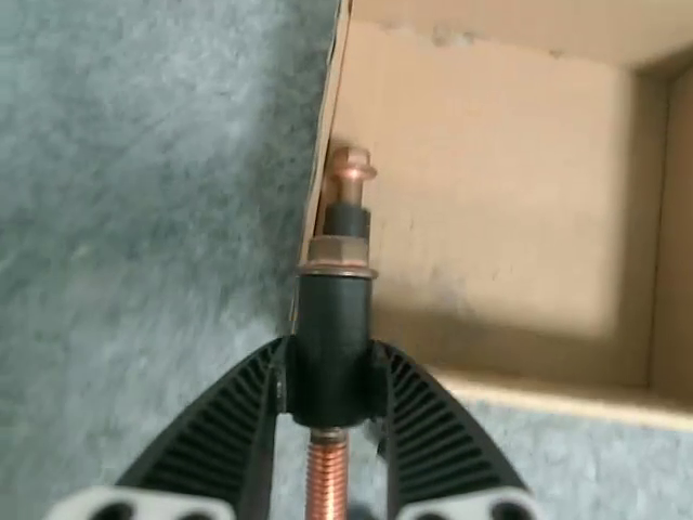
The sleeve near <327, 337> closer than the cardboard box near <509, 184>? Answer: yes
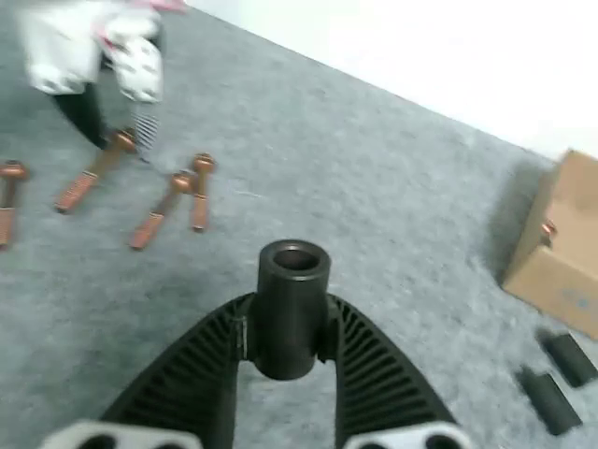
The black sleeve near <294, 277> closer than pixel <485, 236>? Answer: yes
